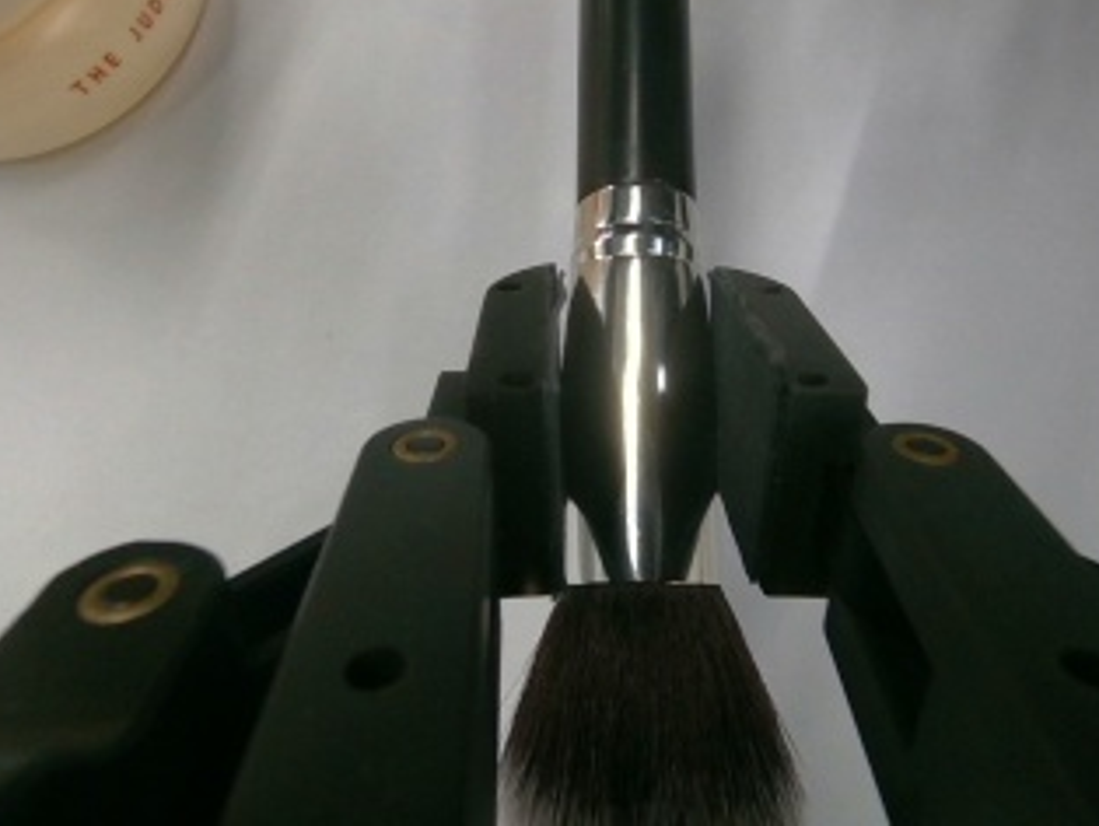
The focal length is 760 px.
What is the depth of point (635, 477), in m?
0.096
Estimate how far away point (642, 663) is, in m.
0.087
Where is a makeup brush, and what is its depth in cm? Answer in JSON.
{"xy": [645, 747], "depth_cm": 8.2}
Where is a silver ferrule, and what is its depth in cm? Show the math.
Location: (635, 379)
Opposite edges: (638, 187), (638, 579)
Apparent size = 579 − 187 = 392 px
Physical size ≈ 5.3 cm
Depth = focal length × physical size ÷ apparent size = 760 × 5.3 ÷ 392 = 10.3 cm
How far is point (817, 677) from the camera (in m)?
0.153
